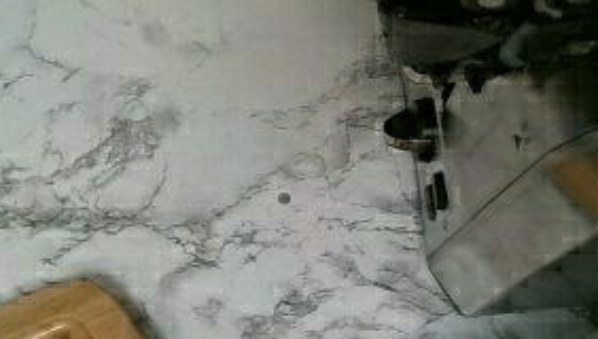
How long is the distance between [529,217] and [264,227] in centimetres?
15.7

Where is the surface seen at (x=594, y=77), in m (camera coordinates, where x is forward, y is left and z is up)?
(0.159, -0.073, 0.023)

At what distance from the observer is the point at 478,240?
230 millimetres

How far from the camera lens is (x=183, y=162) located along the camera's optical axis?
1.088 feet

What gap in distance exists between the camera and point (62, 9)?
1.178 feet

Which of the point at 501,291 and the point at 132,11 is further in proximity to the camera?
the point at 132,11

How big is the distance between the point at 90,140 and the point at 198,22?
8.5 cm

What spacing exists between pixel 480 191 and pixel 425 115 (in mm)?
66

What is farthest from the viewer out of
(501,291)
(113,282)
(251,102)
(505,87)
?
(251,102)

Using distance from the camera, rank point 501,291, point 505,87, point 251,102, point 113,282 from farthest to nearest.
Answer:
point 251,102
point 113,282
point 501,291
point 505,87

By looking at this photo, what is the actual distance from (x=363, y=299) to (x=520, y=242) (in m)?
0.122

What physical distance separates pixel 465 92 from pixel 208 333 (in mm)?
164

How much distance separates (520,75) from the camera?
18.0 centimetres

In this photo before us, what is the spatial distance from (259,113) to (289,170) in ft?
0.113

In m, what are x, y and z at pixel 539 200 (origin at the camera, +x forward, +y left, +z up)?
(0.183, -0.069, -0.009)

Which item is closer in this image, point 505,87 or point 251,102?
point 505,87

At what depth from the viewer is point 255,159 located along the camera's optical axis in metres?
0.333

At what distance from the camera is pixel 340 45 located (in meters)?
0.354

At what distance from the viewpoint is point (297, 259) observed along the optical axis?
1.042 ft

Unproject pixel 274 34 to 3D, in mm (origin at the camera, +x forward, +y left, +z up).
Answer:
(355, 13, 72)

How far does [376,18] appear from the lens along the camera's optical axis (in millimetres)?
360

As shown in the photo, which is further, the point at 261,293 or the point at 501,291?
the point at 261,293

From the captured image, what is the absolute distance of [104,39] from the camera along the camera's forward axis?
35.3 centimetres
